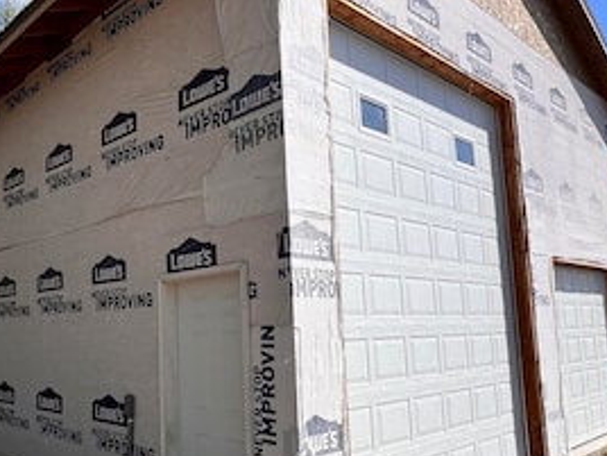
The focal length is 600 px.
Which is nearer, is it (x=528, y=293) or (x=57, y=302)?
(x=57, y=302)

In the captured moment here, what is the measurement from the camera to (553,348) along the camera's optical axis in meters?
7.72

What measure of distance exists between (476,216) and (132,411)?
426 centimetres

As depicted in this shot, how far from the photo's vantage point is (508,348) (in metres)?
7.17

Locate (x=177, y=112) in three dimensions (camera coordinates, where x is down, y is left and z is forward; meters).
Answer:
(-0.95, 1.09, 4.94)

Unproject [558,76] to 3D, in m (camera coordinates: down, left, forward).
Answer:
(-2.16, -3.54, 9.82)

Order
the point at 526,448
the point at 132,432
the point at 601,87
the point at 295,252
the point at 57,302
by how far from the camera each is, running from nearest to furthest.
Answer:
the point at 295,252, the point at 132,432, the point at 57,302, the point at 526,448, the point at 601,87

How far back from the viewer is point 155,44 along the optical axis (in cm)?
525

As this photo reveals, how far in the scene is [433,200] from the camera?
625 centimetres

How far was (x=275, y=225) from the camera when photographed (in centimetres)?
409

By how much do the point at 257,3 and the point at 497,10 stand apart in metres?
4.77

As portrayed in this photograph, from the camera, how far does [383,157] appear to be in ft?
18.4

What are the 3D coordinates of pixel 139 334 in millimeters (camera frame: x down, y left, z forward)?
(951, 1483, 5051)

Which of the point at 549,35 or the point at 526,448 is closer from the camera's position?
the point at 526,448

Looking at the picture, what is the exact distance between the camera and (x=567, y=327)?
28.6 feet

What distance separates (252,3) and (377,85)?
1666mm

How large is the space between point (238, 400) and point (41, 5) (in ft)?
13.9

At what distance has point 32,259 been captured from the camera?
21.3 ft

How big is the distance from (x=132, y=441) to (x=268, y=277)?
2.19m

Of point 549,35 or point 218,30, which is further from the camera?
point 549,35

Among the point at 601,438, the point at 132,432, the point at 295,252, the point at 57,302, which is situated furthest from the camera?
the point at 601,438

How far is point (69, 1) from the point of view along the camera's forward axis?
5813mm

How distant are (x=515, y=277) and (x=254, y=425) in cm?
439
